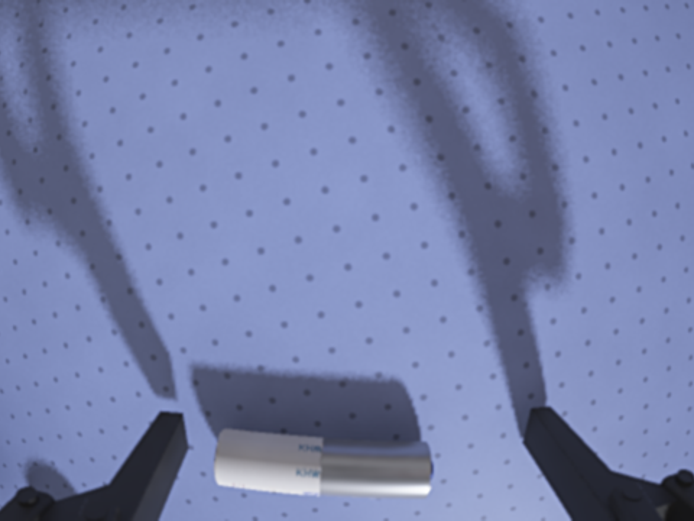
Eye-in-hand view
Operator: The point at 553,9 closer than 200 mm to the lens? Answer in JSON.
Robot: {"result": true}
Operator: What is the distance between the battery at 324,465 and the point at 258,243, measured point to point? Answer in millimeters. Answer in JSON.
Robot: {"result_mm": 52}
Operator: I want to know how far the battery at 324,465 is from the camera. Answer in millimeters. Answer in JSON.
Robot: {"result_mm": 93}
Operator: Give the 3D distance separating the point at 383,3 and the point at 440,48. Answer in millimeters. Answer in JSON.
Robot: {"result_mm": 17}
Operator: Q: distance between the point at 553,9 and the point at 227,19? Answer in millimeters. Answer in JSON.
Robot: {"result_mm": 79}
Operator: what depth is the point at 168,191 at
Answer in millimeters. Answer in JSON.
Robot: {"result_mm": 98}
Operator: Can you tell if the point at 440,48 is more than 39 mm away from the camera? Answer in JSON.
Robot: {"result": true}
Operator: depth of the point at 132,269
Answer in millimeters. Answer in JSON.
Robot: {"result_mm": 101}
